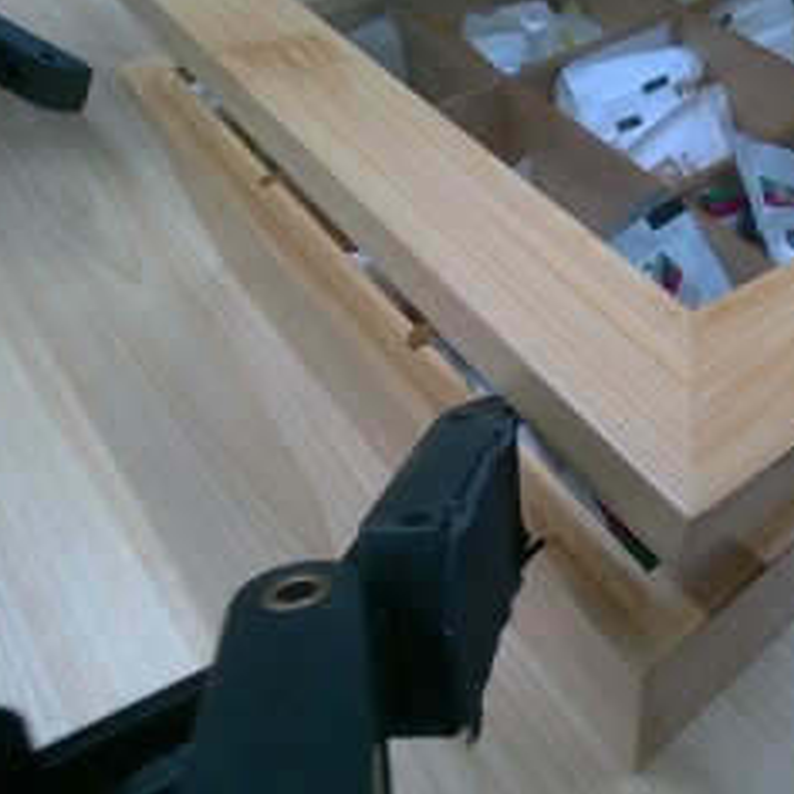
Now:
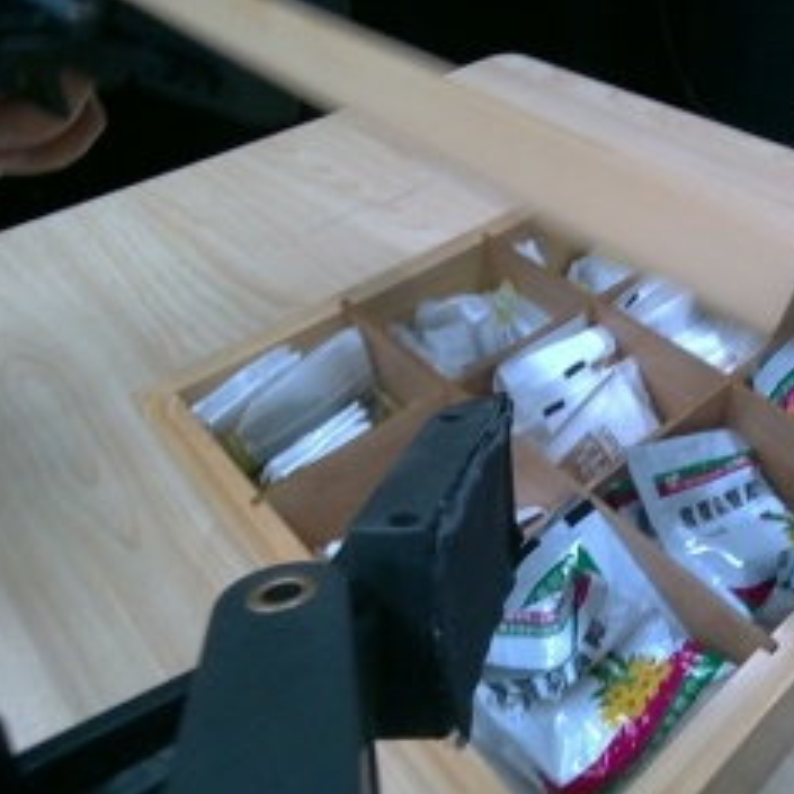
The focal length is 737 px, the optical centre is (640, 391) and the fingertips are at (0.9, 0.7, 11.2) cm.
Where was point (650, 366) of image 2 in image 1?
[744, 93]
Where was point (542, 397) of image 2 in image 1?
[614, 109]
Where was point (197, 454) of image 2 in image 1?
[199, 132]
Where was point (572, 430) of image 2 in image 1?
[650, 149]
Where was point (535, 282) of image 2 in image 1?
out of view
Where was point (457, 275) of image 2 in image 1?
out of view
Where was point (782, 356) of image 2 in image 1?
out of view
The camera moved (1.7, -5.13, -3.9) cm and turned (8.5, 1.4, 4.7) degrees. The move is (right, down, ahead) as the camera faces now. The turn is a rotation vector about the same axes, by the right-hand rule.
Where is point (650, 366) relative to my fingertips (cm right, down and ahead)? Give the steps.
In image 1: (744, 93)
Lens distortion: small
Corrected for the turn = (744, 93) rotated by (-8.5, -1.4, -4.7) degrees = (702, 208)
Disparity in y = 208 - 366 = -158 px
Pixels from centre = 208 - 391 = -183 px
Depth = (focal length · move down - pixels from centre · move ahead) / disparity = (737 · (-5.13) - (-183) · (-3.9)) / (-158) = (-3780.81 - 713.7) / (-158) = -4494.51 / (-158) = 28.4 cm
Right of the camera = (x - centre x) · depth / focal length = (650 - 640) · 28.4 / 737 = 0.4 cm
Down from the camera = (y - centre y) · depth / focal length = (366 - 391) · 28.4 / 737 = -1.0 cm
From the fingertips = (right, down, depth) - fingertips = (0.4, -1.0, 28.4) - (0.9, 0.7, 11.2) = (-0.5, -1.7, 17.2) cm
If I closed now, would that point be between the fingertips? no
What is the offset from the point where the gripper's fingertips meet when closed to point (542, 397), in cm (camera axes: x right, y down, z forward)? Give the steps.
In image 1: (614, 109)
Lens distortion: small
Corrected for the turn = (614, 109) rotated by (-8.5, -1.4, -4.7) degrees = (580, 232)
Disparity in y = 232 - 397 = -165 px
Pixels from centre = 232 - 391 = -159 px
Depth = (focal length · move down - pixels from centre · move ahead) / disparity = (737 · (-5.13) - (-159) · (-3.9)) / (-165) = (-3780.81 - 620.1) / (-165) = -4400.91 / (-165) = 26.7 cm
Right of the camera = (x - centre x) · depth / focal length = (542 - 640) · 26.7 / 737 = -3.6 cm
Down from the camera = (y - centre y) · depth / focal length = (397 - 391) · 26.7 / 737 = 0.2 cm
From the fingertips = (right, down, depth) - fingertips = (-3.6, 0.2, 26.7) - (0.9, 0.7, 11.2) = (-4.5, -0.5, 15.5) cm
If I closed now, would that point be between the fingertips? no
